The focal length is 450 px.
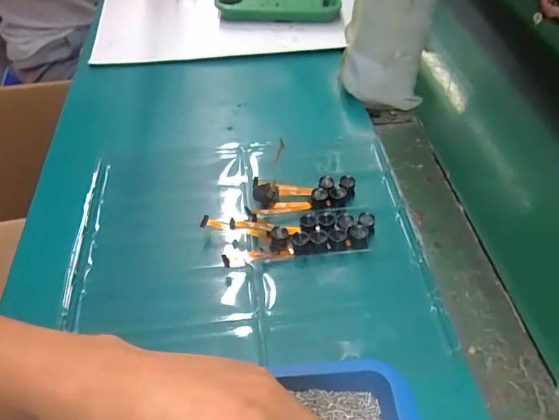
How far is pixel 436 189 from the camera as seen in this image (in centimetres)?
39.4

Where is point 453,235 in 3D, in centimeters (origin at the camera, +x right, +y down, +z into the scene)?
(14.2, 2.0, 36.2)

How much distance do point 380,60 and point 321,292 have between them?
8.86 inches

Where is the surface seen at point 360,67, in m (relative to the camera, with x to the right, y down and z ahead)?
(0.077, -0.136, 0.424)

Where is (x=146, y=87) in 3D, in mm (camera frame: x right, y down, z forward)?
(-144, -134, 490)

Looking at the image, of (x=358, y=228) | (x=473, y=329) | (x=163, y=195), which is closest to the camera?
(x=473, y=329)

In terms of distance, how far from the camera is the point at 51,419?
20.5 centimetres

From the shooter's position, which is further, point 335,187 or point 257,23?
point 257,23

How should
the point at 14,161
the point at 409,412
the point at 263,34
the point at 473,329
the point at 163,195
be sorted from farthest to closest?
the point at 14,161
the point at 263,34
the point at 163,195
the point at 473,329
the point at 409,412

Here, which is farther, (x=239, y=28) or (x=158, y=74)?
(x=239, y=28)

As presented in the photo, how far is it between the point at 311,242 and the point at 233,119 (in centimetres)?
17.4

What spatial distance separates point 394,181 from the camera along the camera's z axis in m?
0.38

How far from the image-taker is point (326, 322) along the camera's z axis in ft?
0.99

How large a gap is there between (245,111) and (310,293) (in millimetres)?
220

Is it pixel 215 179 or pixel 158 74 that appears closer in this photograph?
pixel 215 179

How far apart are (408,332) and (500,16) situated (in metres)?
0.83

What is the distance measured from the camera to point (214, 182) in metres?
0.39

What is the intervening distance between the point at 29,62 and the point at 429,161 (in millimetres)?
765

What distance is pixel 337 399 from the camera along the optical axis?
270 millimetres

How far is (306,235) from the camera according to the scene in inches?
13.46

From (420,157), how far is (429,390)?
8.63 inches

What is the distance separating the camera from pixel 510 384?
28.4 cm

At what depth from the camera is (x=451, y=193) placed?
1.292 feet
